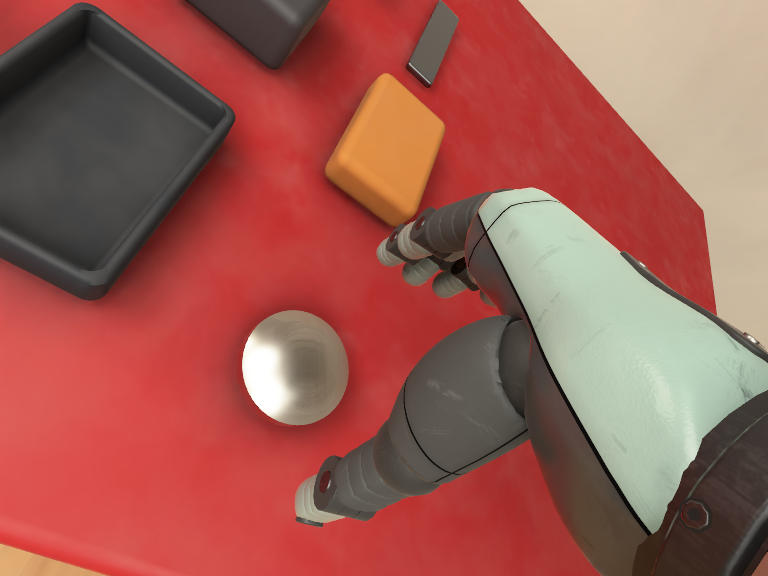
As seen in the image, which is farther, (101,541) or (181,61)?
(181,61)

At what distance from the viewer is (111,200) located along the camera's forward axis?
22.8 centimetres

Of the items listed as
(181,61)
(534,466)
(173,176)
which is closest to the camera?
(173,176)

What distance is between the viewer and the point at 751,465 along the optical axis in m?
0.055

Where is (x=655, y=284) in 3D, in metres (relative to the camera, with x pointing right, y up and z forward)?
(0.056, 0.001, 0.093)

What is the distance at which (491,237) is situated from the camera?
122 millimetres

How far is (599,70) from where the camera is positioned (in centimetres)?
80.9

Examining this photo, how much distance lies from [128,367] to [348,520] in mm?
141

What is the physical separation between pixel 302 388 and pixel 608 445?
17.2 centimetres

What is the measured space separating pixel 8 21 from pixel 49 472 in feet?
0.733

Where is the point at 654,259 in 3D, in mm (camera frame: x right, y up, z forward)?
(361, 38, 606)

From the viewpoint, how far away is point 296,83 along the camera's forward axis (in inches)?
13.12

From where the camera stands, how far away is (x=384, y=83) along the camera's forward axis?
1.133 feet

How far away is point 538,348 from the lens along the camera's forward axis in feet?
0.290

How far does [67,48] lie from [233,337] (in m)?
0.171

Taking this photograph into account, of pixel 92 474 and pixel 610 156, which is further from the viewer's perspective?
pixel 610 156

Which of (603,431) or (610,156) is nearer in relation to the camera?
(603,431)

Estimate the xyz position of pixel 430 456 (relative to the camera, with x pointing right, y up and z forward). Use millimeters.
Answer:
(11, -40, 109)

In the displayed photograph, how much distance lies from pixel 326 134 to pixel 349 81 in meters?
0.065

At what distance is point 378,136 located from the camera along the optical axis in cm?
32.1

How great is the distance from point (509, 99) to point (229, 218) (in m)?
0.379

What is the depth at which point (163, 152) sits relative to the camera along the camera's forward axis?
0.251 metres

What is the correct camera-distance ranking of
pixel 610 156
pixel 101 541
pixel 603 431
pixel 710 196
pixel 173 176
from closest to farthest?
pixel 603 431, pixel 101 541, pixel 173 176, pixel 610 156, pixel 710 196
